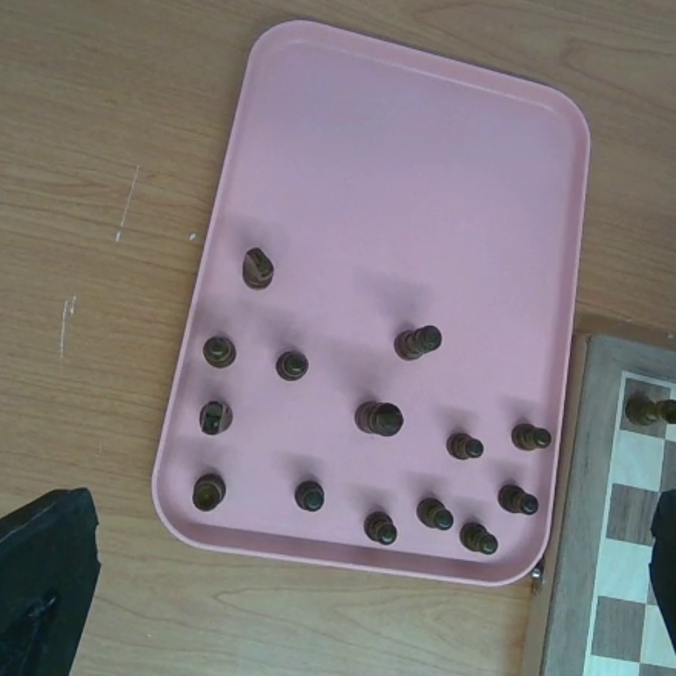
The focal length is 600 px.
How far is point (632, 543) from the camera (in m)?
0.336
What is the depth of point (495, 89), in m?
0.389
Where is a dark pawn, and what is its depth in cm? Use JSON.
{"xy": [515, 500], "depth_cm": 33.5}
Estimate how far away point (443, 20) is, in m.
0.395
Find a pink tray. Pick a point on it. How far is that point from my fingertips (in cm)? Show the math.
Where the fingertips would meet: at (375, 526), depth ≈ 9.5 cm
Pink tray: at (404, 183), depth ≈ 36.9 cm
Forward = object depth - fingertip depth = 36.9 - 9.5 = 27.4 cm
Right of the fingertips ≈ 2.0 cm
Down from the fingertips ≈ -11.2 cm
Total distance = √(forward² + right² + down²) = √(27.4² + 2.0² + (-11.2)²) = 29.7 cm
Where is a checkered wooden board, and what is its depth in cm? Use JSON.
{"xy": [661, 457], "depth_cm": 34.8}
